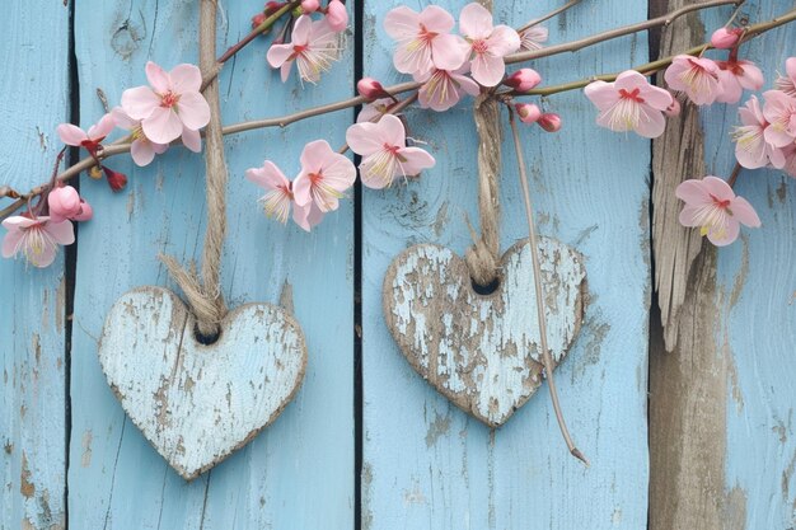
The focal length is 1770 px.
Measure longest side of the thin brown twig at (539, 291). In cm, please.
I'd put the thin brown twig at (539, 291) at 12.6 centimetres.
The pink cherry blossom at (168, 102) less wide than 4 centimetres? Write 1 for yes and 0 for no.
1
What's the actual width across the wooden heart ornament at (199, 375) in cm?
I'd say 7.2 centimetres.
